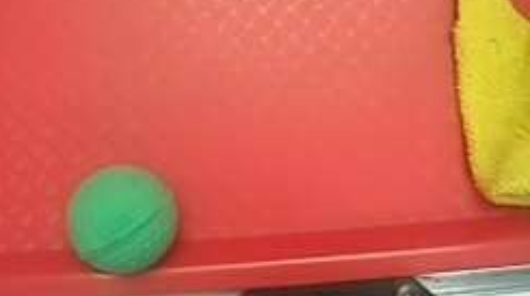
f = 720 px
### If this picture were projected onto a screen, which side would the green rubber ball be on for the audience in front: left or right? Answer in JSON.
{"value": "left"}

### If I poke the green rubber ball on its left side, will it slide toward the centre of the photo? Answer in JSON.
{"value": "yes"}

